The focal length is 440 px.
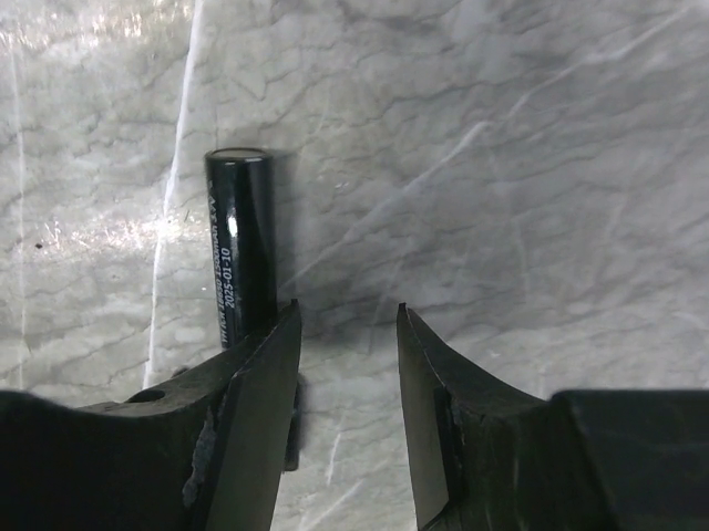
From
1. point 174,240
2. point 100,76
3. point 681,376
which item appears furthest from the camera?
point 681,376

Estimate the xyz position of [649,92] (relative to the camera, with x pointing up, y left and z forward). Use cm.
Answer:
(5.2, -8.8, 13.2)

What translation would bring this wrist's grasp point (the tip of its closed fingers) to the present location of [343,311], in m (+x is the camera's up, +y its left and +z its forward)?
(0.002, 0.001, 0.004)

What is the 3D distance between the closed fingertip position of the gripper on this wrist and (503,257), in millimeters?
58

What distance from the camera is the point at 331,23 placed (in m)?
0.12

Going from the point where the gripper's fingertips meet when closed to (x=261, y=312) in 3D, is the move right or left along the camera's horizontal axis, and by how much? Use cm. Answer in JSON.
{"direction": "left", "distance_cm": 2.6}

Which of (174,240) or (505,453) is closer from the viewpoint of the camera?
(505,453)

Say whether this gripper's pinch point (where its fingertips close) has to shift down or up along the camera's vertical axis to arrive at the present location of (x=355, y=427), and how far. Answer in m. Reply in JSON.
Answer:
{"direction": "down", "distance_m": 0.049}

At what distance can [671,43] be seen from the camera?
0.415 feet

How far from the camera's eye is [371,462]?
187mm

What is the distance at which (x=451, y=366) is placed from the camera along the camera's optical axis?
91 millimetres

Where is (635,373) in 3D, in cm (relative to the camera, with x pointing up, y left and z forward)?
(-4.6, -11.4, 18.1)

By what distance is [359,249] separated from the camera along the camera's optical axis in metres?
0.14

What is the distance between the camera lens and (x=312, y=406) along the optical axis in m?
0.17

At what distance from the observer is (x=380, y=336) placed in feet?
0.52

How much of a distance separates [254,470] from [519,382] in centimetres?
12.2

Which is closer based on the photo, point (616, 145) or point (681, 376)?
point (616, 145)

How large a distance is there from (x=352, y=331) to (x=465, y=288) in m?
0.04

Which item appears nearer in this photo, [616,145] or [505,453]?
[505,453]

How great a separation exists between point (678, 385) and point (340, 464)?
0.15 meters

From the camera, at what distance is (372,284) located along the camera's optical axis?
0.491 feet

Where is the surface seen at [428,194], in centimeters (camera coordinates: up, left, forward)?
(2.2, -2.1, 13.8)

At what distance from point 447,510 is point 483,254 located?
93mm

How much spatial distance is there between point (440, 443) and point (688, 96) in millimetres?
137

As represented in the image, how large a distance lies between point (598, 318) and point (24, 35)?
0.661ft

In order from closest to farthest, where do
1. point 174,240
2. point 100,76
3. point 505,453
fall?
point 505,453
point 100,76
point 174,240

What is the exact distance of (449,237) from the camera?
0.14 meters
